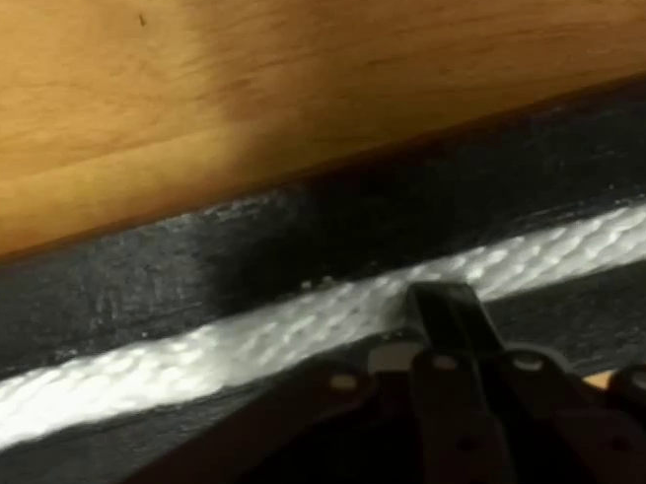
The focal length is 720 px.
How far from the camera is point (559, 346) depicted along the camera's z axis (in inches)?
7.06

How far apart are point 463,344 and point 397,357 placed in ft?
0.043

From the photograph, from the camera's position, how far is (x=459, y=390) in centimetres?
11.8

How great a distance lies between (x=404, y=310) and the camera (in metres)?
0.172

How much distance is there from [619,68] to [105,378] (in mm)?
164

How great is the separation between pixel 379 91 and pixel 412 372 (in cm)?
10.5

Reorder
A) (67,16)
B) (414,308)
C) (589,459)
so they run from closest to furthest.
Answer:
(589,459), (414,308), (67,16)

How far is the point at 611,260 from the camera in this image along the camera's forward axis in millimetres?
173

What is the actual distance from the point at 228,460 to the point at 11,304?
0.314 feet

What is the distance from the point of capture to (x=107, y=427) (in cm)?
18.1

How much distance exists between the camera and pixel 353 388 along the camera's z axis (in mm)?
117

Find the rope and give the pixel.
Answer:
(27, 403)

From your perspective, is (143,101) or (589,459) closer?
(589,459)

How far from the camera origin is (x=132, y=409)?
0.180m

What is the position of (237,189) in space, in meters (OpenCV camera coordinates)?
(-0.025, -0.015, 0.214)

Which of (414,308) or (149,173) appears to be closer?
(414,308)

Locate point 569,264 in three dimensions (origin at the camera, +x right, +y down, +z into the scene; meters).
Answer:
(0.059, 0.005, 0.173)

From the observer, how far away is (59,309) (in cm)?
17.2
